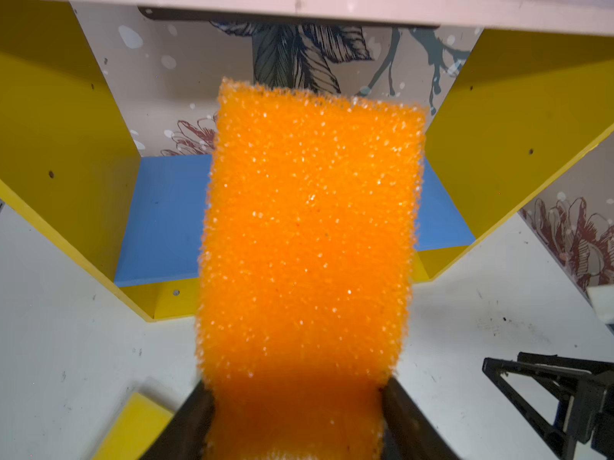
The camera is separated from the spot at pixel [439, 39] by 539mm.
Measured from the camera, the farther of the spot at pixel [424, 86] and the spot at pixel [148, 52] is the spot at pixel [424, 86].
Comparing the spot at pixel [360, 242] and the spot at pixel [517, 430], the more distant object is the spot at pixel [517, 430].
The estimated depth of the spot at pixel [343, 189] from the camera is 69mm.
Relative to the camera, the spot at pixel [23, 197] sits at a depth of 178mm.
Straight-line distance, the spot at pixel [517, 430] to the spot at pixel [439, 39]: 661mm.
